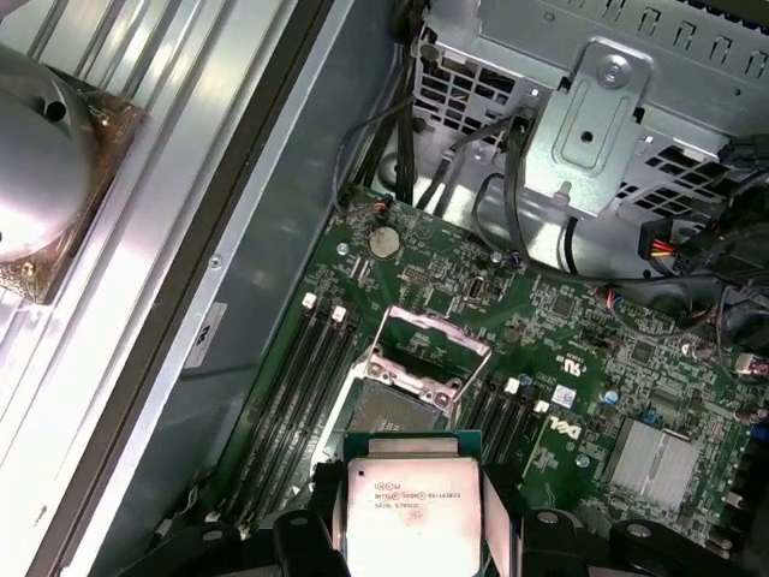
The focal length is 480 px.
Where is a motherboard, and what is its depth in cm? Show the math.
Pixel: (415, 329)
Opposite edges: (271, 344), (722, 540)
Size in pixels = sqrt((722 - 271)^2 + (540 - 344)^2) = 492 px
Real size ≈ 30.8 cm
Distance = focal length * real size / size in pixels = 480 * 30.8 / 492 = 30.0 cm
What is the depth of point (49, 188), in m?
0.309
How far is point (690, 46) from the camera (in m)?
0.236
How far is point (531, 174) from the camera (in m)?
0.232
